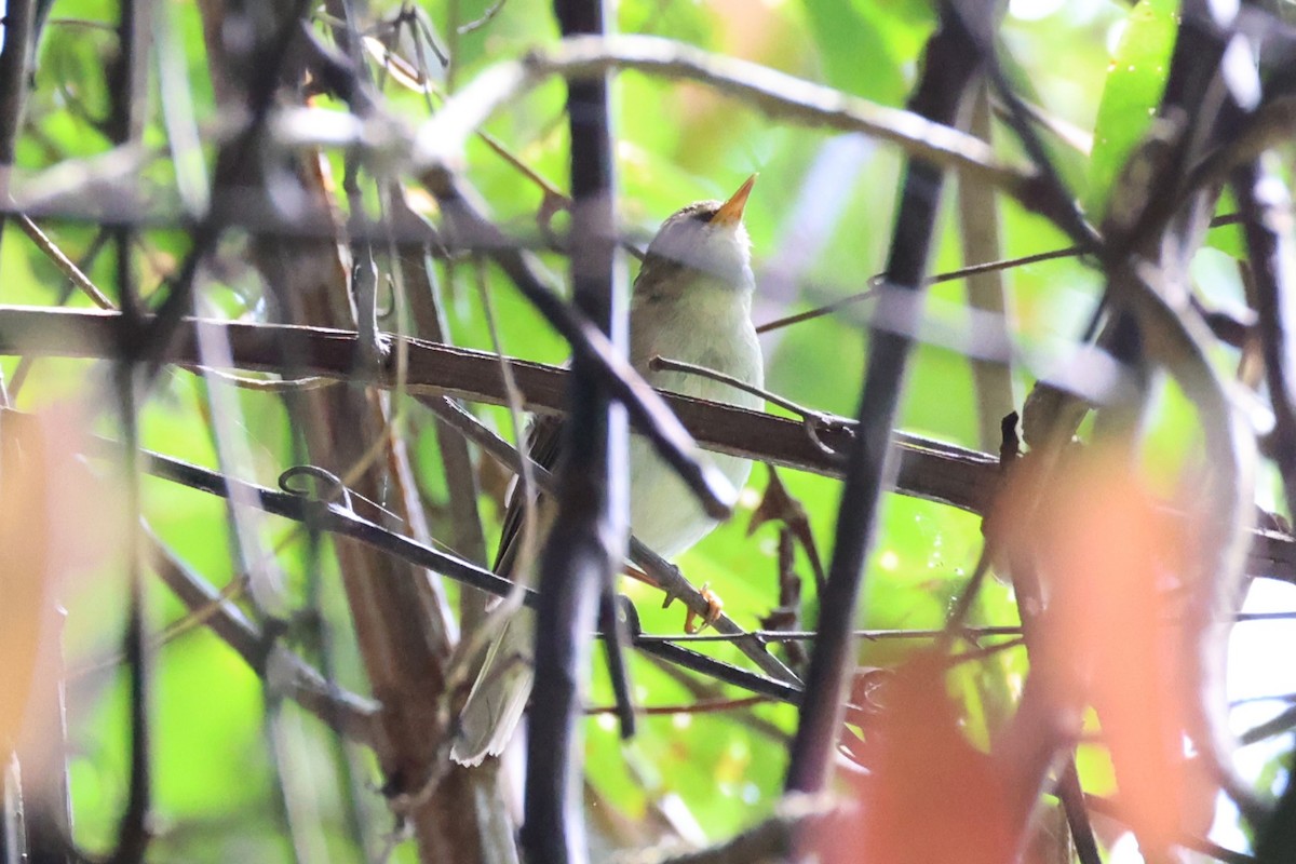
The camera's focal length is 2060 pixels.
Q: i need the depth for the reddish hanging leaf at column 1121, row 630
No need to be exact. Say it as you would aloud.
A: Thirty-seven centimetres.
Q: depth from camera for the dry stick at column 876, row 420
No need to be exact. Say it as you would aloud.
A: Thirty-six centimetres.
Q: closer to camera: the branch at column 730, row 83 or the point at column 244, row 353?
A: The branch at column 730, row 83.
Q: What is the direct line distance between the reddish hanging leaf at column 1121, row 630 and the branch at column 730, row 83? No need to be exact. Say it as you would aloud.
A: Twelve centimetres.
